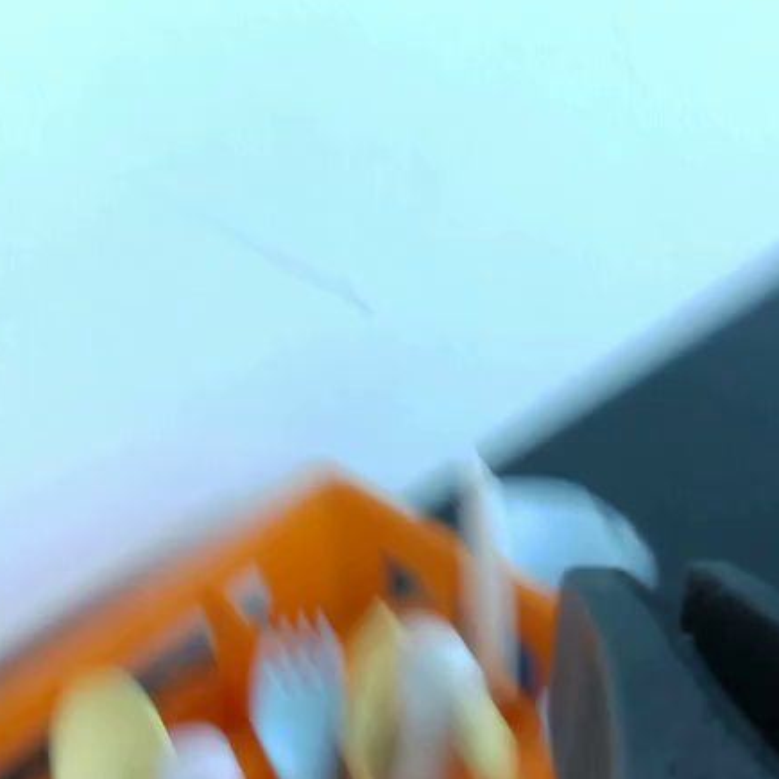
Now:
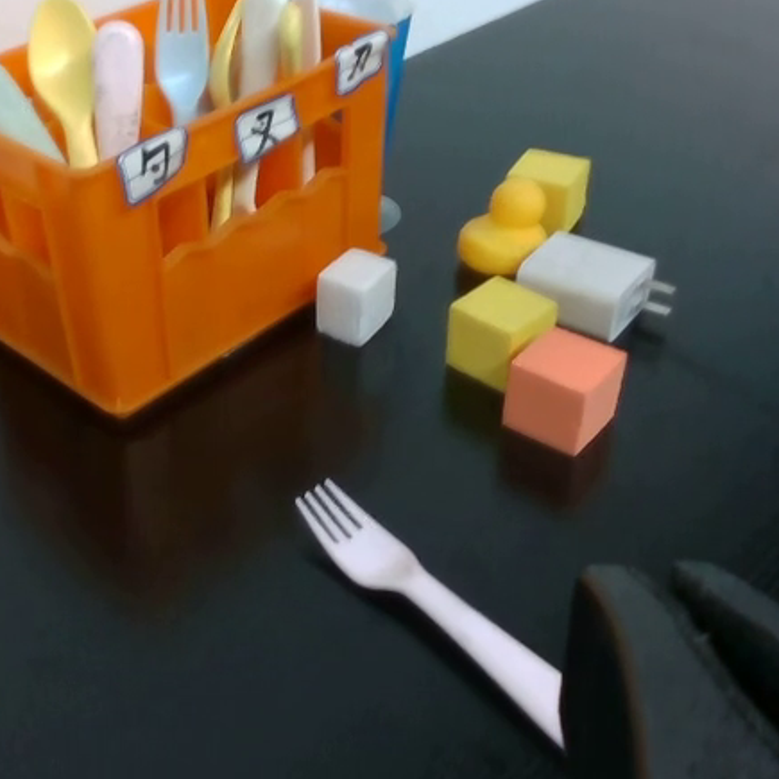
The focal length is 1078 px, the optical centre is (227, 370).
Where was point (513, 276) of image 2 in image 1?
out of view
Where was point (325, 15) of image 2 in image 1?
[521, 592]
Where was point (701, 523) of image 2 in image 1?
out of view
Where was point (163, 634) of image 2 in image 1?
out of view
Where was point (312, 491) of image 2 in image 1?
out of view
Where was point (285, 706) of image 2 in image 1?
out of view
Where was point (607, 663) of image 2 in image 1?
on the gripper
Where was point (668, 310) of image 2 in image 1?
out of view
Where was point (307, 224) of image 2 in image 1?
out of view
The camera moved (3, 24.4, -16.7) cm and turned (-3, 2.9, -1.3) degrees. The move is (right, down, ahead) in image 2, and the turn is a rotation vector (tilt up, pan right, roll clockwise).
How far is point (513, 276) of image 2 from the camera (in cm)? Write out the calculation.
Same point in image 1: out of view, so can't triangulate
Depth by eye ≈ 58.6 cm
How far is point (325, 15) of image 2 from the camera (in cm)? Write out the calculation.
Same point in image 1: (521, 592)
Lens distortion: small
With the camera's turn undone = (521, 592) rotated by (3, -2.9, 1.3) degrees = (456, 537)
Disparity in y = 537 - 15 = 522 px
Pixels from centre = 537 - 370 = 167 px
Depth = (focal length · move down - pixels from centre · move ahead) / disparity = (1078 · 24.4 - 167 · (-16.7)) / 522 = (26303.2 - (-2788.9)) / 522 = 29092.1 / 522 = 55.7 cm
